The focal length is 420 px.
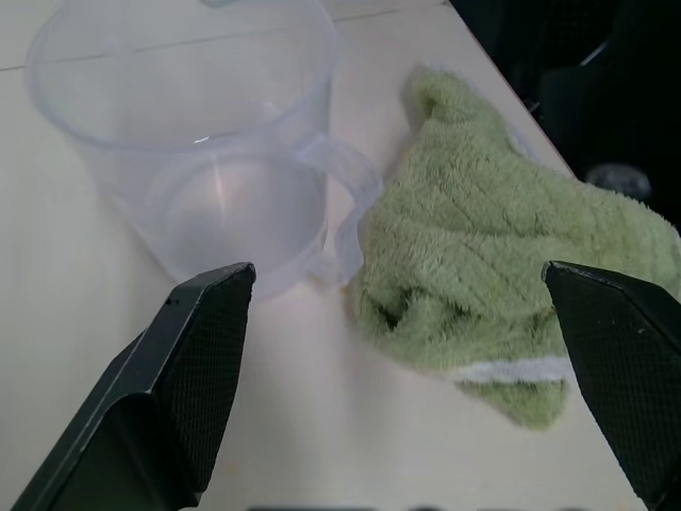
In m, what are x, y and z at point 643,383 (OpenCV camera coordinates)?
(0.050, 0.021, 0.068)

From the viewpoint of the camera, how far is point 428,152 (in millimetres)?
183

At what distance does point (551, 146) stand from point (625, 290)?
0.187 meters

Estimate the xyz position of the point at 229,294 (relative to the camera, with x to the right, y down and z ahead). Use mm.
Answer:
(-22, 8, 86)

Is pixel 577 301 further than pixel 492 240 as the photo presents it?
No

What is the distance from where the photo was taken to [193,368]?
0.067 m

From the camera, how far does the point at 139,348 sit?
0.063 meters

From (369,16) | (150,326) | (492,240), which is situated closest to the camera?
(150,326)

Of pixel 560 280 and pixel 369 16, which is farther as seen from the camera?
pixel 369 16

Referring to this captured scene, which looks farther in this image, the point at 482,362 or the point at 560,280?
the point at 482,362

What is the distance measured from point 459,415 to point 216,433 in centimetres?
12.4

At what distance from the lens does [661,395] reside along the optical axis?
0.064 m

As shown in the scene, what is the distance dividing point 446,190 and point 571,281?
3.51 inches

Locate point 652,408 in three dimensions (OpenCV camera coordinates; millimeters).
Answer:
(51, 25, 66)

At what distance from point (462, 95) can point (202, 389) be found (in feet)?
0.663

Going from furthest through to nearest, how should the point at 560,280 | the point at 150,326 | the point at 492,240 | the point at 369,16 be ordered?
the point at 369,16 > the point at 492,240 > the point at 560,280 > the point at 150,326

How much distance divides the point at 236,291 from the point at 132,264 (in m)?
0.127

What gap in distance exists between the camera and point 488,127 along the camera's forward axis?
20.5 cm

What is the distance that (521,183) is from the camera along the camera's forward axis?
173mm

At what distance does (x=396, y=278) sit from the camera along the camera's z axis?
0.533 ft

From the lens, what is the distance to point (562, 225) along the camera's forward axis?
0.166 m

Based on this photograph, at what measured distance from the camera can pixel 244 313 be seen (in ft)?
0.315
